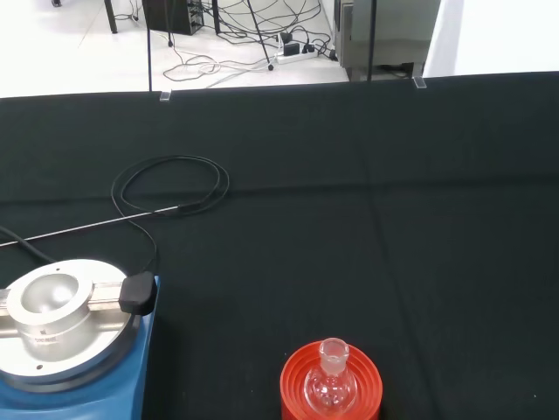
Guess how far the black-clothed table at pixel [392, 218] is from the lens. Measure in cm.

74.5 cm from the camera.

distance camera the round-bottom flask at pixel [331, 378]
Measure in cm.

49.0 cm or so.

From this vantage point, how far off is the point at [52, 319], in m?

Its depth is about 0.476 m.

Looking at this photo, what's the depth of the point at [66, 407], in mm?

484 mm or so.

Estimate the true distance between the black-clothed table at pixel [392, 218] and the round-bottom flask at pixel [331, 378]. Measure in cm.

Looks like 31.2 cm.

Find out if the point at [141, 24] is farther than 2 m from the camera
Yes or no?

Yes

